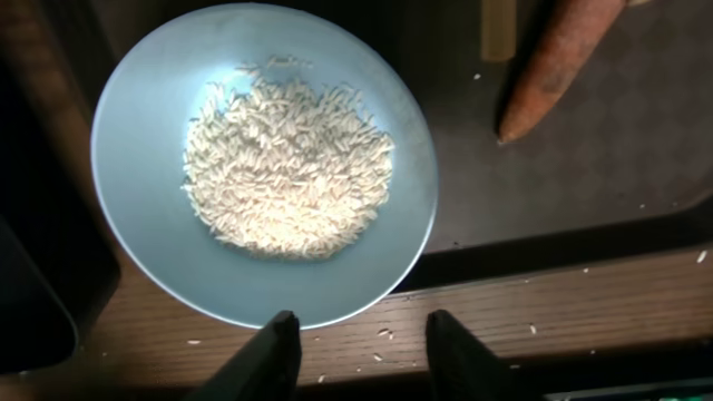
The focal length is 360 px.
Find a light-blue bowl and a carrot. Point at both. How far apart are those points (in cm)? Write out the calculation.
Light-blue bowl: at (238, 287), depth ≈ 15.8 cm
Carrot: at (583, 18), depth ≈ 12.6 cm
Difference across the image ≈ 16.7 cm
Depth difference = 15.8 - 12.6 = 3.2 cm
Straight-line distance = √(difference across the image² + depth difference²) = √(16.7² + 3.2²) = 17.0 cm
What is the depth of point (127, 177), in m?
0.133
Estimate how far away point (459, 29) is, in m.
0.146
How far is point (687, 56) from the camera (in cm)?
14.9
